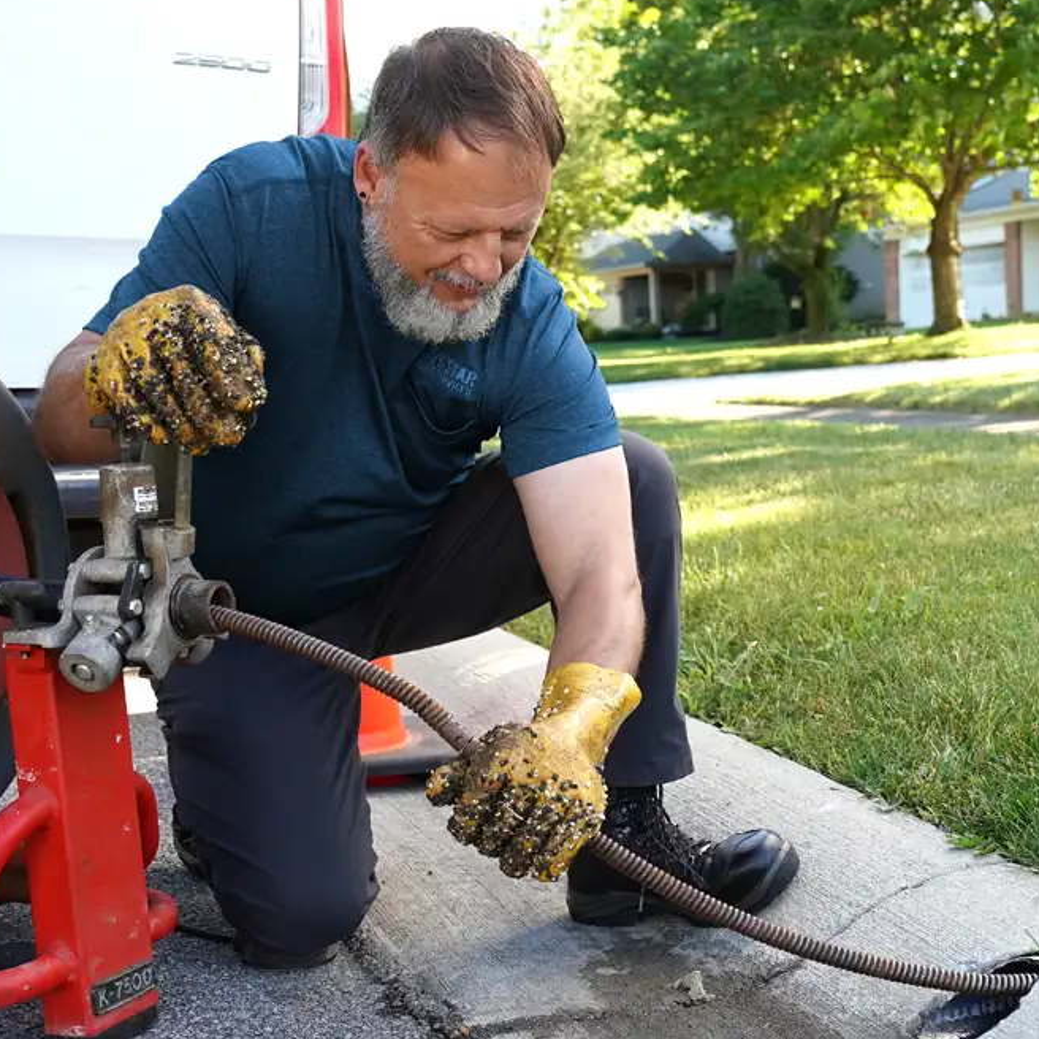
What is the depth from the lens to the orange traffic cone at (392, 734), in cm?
356.6
